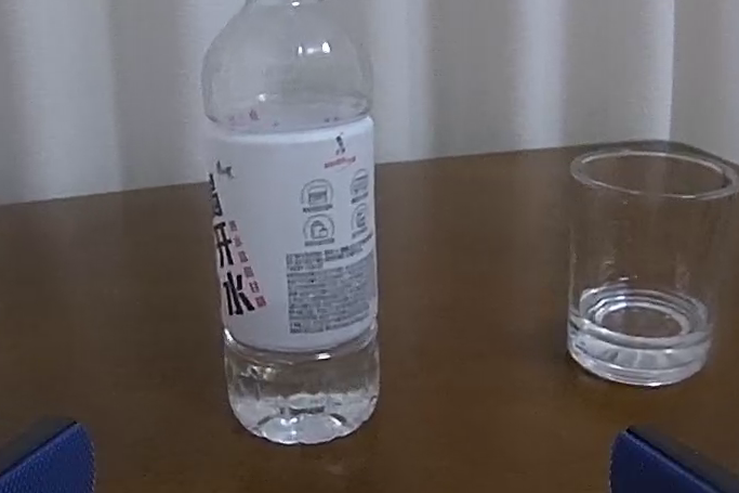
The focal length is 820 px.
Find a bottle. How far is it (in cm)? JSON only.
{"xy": [286, 80], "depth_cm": 25.5}
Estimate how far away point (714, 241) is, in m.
0.309
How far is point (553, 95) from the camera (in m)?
0.704
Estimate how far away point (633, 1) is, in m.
0.686
